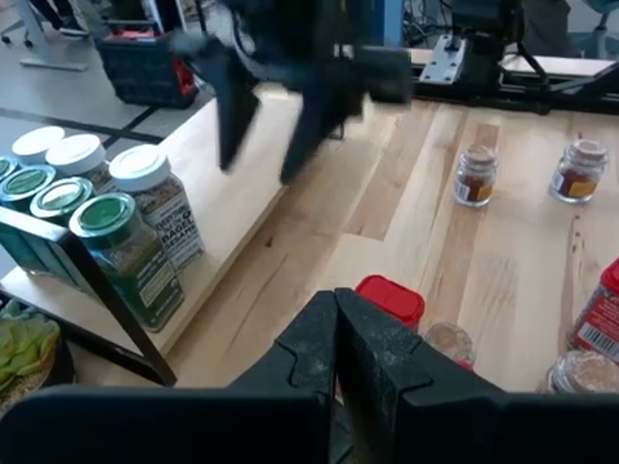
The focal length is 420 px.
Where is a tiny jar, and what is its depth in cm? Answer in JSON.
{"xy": [580, 166], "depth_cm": 42.1}
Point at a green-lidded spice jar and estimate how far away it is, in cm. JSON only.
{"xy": [120, 239], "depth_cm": 27.6}
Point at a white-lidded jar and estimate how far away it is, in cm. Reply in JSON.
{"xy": [31, 147], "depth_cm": 34.4}
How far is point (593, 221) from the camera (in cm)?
42.9
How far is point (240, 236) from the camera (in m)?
0.405
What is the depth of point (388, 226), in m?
0.456
